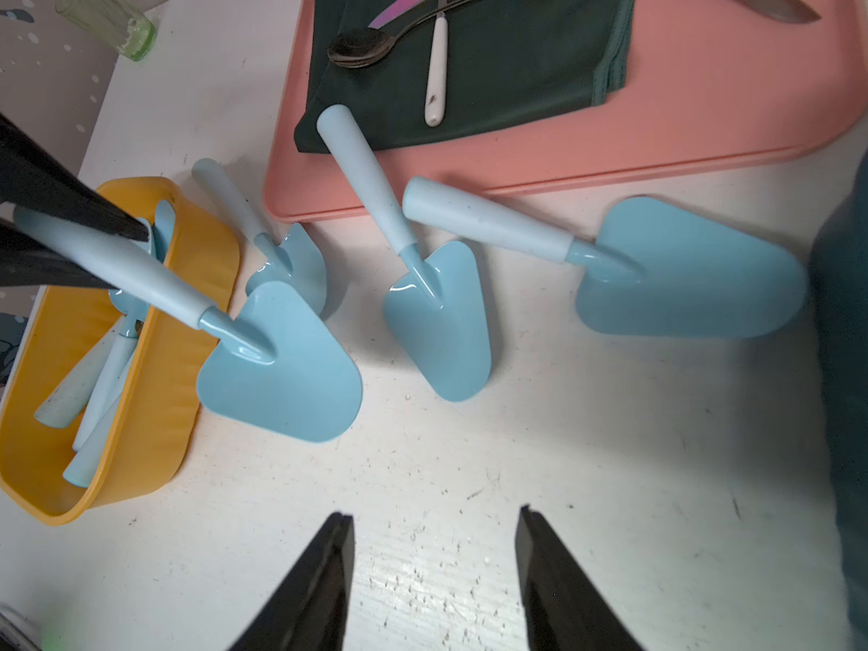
Relative to the gripper's fingertips, the green cloth @ 539,55 is positioned 2.8 in to the right, 5.0 in up and 9.1 in forward.
The horizontal and vertical correction to target the pink tray @ 745,89 is 6.6 in to the right and 4.1 in up.
Counting only the direction the gripper points, the yellow box @ 145,451 is ahead of the jaw tips by 5.2 in.
Relative to my fingers, the yellow box @ 145,451 is on my left.
The axial distance from the jaws to the pink tray @ 745,89 is 6.5 in.
